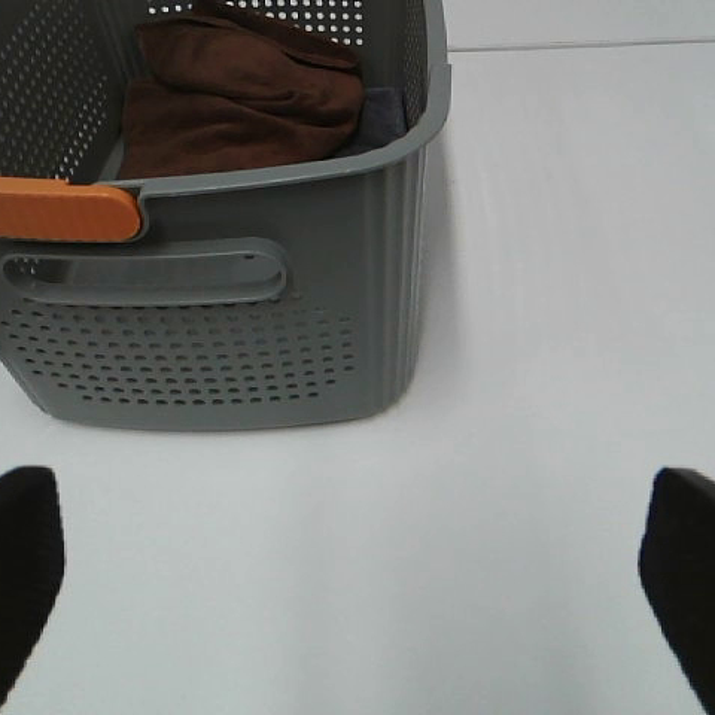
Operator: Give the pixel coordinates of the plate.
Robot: I can't spot any plate.
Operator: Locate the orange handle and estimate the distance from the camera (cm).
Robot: column 9, row 201, 26.1cm
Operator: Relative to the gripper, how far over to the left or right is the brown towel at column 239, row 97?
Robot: Laterally, the brown towel at column 239, row 97 lies away from the gripper tips by 7.6cm to the left.
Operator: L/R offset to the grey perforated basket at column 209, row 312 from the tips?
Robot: With respect to the gripper tips, the lateral displacement of the grey perforated basket at column 209, row 312 is 6.1cm to the left.
